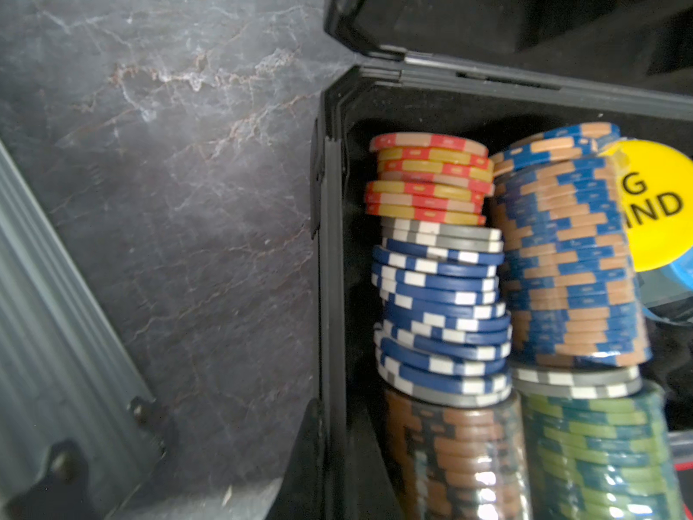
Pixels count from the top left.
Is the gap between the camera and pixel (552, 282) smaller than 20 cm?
yes
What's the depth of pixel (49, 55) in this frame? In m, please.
It's about 0.118 m away.
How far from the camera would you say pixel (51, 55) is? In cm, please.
About 11.8 cm from the camera.
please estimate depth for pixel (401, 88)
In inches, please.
The depth is 3.6 in.
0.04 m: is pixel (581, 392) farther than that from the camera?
yes
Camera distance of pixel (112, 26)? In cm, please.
Around 12.6 cm.
